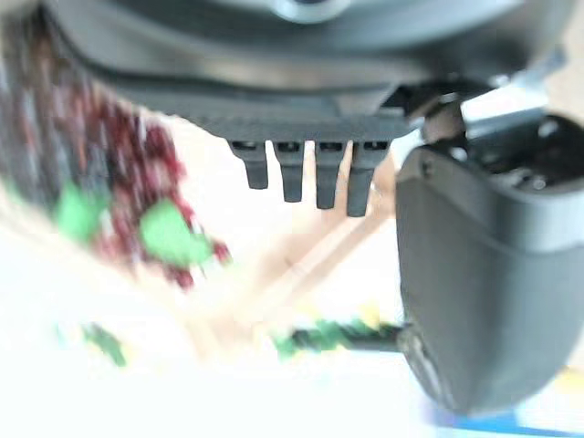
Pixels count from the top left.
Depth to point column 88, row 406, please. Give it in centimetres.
51.6 centimetres
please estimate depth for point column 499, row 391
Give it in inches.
2.7 inches
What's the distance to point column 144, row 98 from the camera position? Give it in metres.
0.055 metres
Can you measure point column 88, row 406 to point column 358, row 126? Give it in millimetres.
707 millimetres
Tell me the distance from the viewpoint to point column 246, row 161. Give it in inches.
5.0 inches
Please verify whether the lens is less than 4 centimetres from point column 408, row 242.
no
